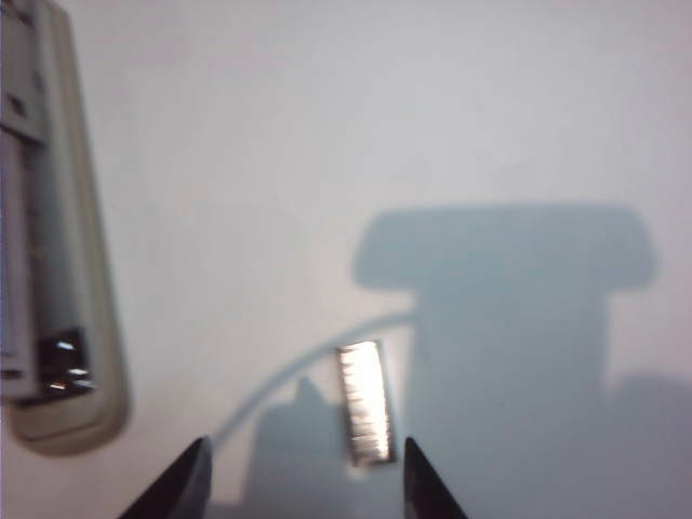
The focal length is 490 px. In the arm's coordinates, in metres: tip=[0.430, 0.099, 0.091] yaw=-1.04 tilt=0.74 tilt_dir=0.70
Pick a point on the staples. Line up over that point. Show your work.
Staples: at (363, 403)
Where the gripper would land: (349, 415)
Error right in the image ≈ 0.004 m
Error up in the image ≈ 0.003 m
Image right, in the arm's axes = (cos(yaw), sin(yaw)) = (cos(-1.04), sin(-1.04)) = (0.506, -0.862)
Image up, in the arm's axes = (-sin(yaw), cos(yaw)) = (0.862, 0.506)
Move = error right * image right + error up * image up = 0.004 * (0.506, -0.862) + 0.003 * (0.862, 0.506) = (0.005, -0.002) m
Goal = tip + move = (0.430, 0.099) + (0.005, -0.002) = (0.435, 0.097) m
Distance to move = sqrt(0.005^2 + (-0.002)^2) = 0.005 m
Lined up before the move (within 0.02 m)? 0.005 < 0.02, so yes
